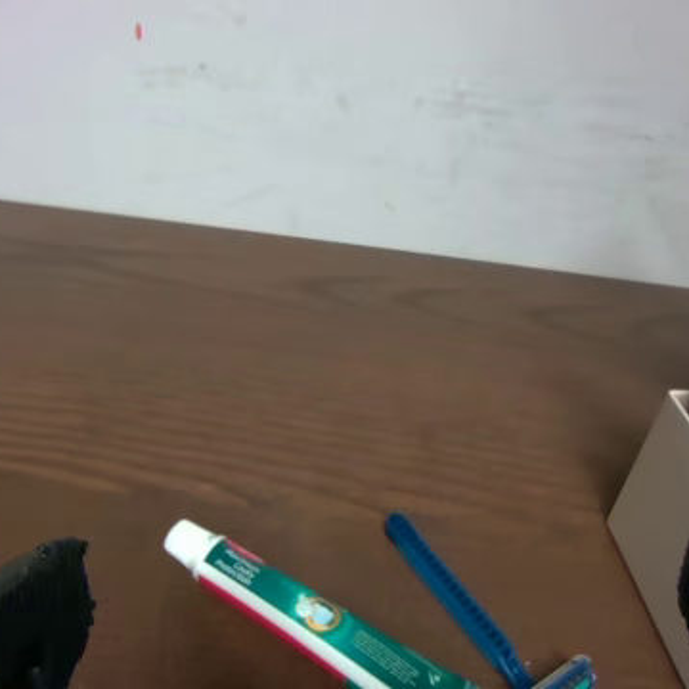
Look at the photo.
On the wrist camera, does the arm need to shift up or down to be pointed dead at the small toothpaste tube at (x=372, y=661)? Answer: Down.
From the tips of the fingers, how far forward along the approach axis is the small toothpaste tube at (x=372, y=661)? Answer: About 9 cm, forward only.
